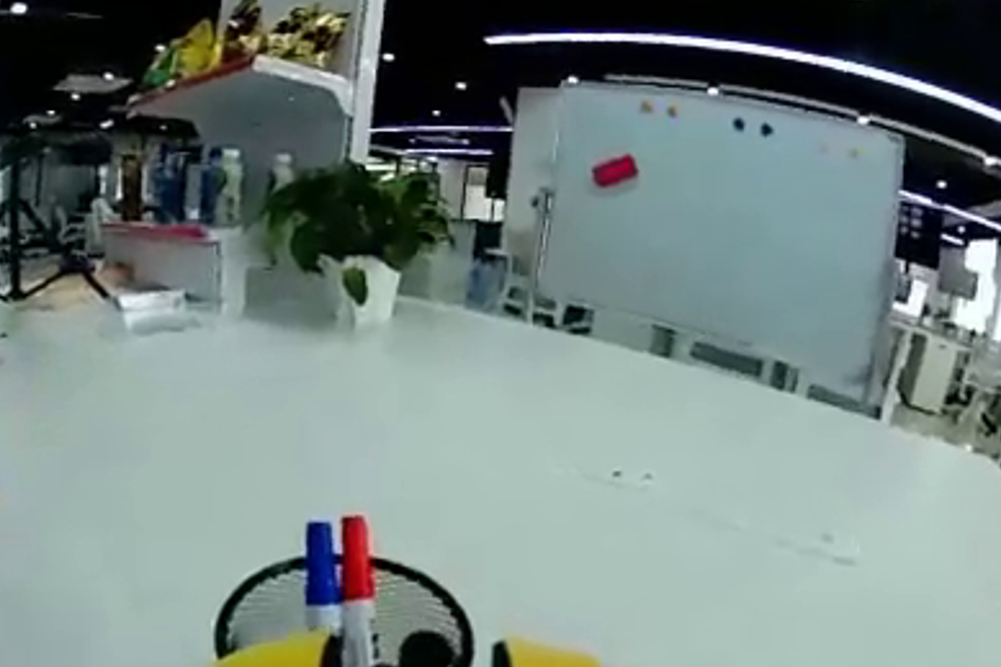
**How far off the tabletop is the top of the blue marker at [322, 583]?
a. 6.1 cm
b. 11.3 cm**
b

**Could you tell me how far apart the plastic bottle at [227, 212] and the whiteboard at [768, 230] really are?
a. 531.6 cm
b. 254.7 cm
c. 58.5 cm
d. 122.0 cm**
d

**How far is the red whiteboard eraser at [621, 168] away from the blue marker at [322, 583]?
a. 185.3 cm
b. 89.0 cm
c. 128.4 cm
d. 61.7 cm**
c

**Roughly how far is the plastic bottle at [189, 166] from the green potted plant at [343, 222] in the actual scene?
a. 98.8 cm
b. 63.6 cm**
b

